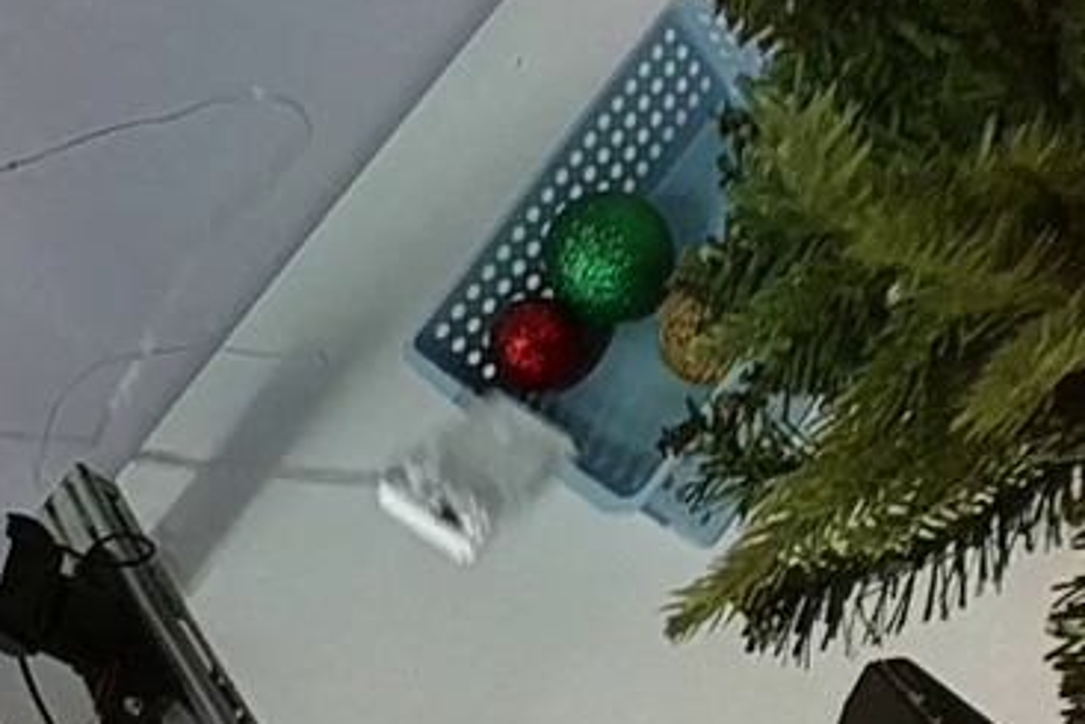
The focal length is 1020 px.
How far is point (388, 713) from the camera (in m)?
0.537
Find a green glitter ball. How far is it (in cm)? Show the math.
Position in the image: (607, 246)
Edge pixels: (610, 196), (610, 320)
Apparent size = 320 - 196 = 124 px
Real size: about 7.2 cm
Depth = focal length * real size / apparent size = 1020 * 7.2 / 124 = 59.2 cm
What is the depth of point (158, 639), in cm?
67.3
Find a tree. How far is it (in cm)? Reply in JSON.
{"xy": [1059, 146], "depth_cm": 14.2}
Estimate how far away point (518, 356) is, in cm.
58.3
